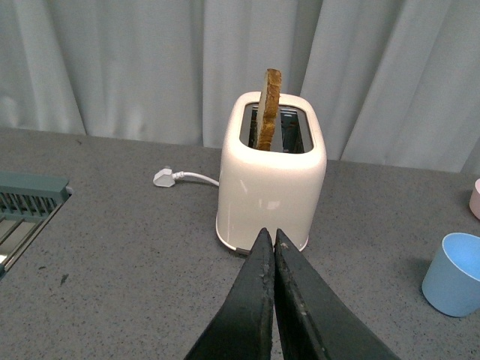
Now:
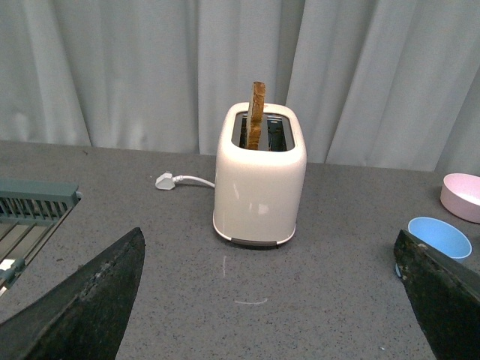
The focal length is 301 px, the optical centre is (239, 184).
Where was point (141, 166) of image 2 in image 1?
[139, 159]
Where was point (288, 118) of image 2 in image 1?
[304, 112]
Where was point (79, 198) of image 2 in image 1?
[69, 194]
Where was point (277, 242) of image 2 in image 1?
hidden
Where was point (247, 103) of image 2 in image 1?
[258, 93]
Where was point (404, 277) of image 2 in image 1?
on the gripper
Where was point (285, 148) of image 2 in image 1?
[301, 149]
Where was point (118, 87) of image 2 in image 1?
[115, 71]
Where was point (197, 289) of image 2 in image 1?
[196, 308]
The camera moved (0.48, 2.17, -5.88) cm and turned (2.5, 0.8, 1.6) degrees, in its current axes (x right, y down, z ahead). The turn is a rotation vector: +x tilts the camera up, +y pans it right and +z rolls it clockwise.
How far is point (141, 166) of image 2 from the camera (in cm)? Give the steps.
Match in image 1: (139, 159)
Lens distortion: small
Corrected for the turn = (139, 159) rotated by (-2.5, -0.8, -1.6) degrees = (134, 175)
Parallax in y = 175 − 166 = 9 px, too small to triangulate
Depth ≈ 67.0 cm
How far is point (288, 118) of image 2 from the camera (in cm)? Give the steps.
Match in image 1: (304, 112)
Lens distortion: small
Corrected for the turn = (304, 112) rotated by (-2.5, -0.8, -1.6) degrees = (297, 124)
Parallax in x = 297 − 288 = 9 px, too small to triangulate
Depth ≈ 50.2 cm
